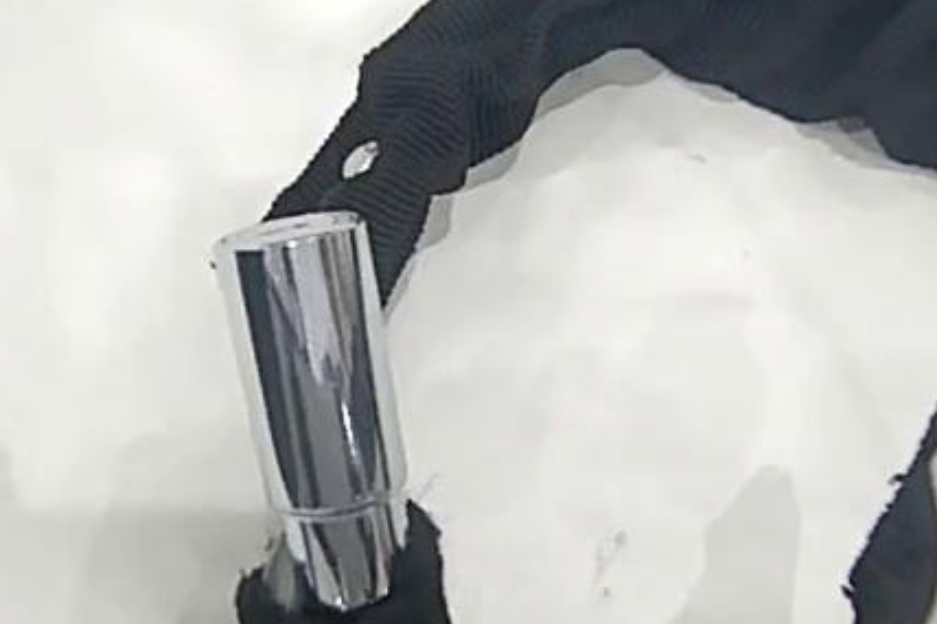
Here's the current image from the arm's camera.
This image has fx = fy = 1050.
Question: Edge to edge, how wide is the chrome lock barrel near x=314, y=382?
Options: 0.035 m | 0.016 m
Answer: 0.016 m

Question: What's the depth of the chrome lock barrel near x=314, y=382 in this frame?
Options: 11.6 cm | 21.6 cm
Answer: 11.6 cm

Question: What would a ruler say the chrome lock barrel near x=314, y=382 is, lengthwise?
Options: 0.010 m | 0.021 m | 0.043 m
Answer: 0.043 m

